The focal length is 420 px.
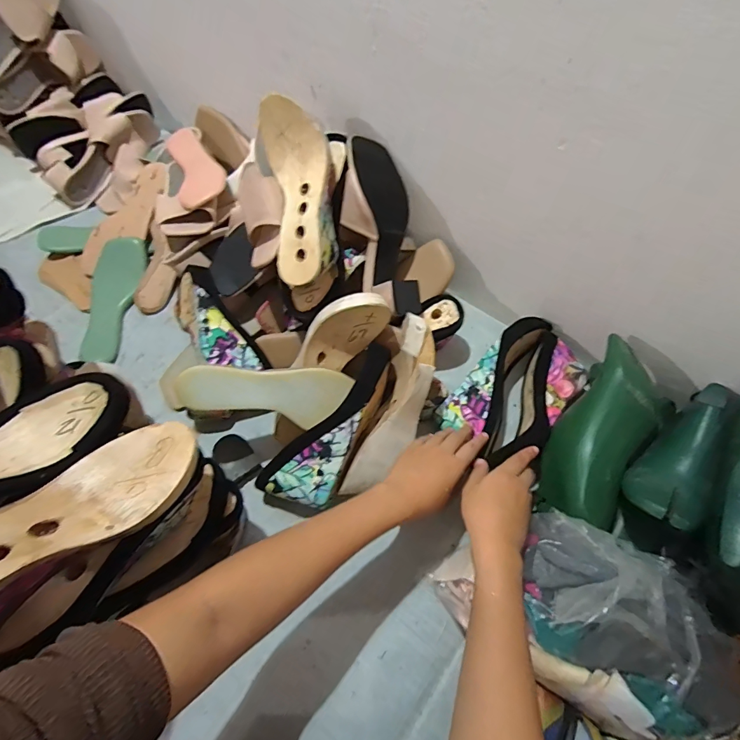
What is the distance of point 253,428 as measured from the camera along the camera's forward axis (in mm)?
603

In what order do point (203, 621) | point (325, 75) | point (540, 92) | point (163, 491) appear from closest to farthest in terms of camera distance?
point (203, 621) < point (163, 491) < point (540, 92) < point (325, 75)

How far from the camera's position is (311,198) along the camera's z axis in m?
0.516

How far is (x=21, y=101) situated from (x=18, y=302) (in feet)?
1.892

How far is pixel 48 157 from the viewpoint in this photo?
2.485 feet

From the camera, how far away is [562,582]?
1.293ft

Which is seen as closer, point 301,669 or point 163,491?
point 163,491

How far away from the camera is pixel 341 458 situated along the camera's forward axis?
0.508 m

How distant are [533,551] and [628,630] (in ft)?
0.307

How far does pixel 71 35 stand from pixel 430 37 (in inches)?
30.56

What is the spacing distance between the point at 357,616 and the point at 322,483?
0.526ft

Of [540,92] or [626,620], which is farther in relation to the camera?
[540,92]

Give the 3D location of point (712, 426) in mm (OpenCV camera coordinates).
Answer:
(363, 60, 444)

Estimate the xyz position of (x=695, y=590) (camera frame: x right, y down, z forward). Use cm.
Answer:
(34.4, 23.3, 44.2)

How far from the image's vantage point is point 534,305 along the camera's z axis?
593 millimetres

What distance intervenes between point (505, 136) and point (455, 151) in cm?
6.5

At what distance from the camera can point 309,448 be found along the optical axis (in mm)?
508

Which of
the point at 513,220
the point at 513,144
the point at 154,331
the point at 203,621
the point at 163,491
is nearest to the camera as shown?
the point at 203,621

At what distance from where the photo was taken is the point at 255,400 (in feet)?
1.682

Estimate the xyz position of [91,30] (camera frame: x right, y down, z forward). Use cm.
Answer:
(-53.5, -65.2, 80.5)

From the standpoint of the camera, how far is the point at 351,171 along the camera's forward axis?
1.750 ft

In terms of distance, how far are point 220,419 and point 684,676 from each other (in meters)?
0.566

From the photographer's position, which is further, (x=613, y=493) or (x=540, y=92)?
(x=613, y=493)
